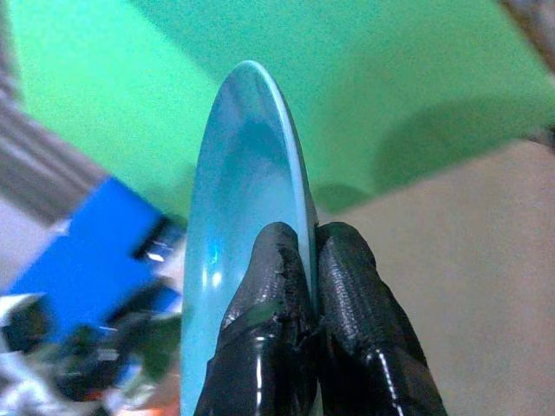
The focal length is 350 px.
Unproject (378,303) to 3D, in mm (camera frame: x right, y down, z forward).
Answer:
(18, 18, 64)

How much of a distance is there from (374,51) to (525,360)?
22.6 cm

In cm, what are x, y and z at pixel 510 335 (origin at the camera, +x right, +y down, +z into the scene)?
(13.2, 7.5, 20.0)

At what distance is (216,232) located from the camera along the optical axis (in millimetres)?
230

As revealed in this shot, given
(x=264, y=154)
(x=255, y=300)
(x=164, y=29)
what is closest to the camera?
(x=255, y=300)

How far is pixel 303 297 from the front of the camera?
2.63 inches

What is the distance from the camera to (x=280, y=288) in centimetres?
6.6

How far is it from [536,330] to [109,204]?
0.880 metres

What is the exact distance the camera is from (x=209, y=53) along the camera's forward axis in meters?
0.347

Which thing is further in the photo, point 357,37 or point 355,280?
point 357,37

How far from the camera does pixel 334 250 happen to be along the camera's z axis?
2.96 inches

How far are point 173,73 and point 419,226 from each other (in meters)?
0.307

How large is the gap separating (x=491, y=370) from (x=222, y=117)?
203 millimetres

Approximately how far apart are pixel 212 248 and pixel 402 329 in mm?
185

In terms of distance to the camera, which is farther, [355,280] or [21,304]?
[21,304]

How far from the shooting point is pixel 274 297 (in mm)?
64

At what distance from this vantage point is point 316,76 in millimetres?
310

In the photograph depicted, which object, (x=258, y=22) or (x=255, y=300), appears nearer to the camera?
(x=255, y=300)

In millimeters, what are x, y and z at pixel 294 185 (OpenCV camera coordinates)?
(4, -5, 87)

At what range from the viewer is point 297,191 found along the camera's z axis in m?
0.086

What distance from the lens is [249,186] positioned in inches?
7.53

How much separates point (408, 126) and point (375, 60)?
0.067 metres

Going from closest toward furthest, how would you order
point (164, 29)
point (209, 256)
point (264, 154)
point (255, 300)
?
point (255, 300) < point (264, 154) < point (209, 256) < point (164, 29)
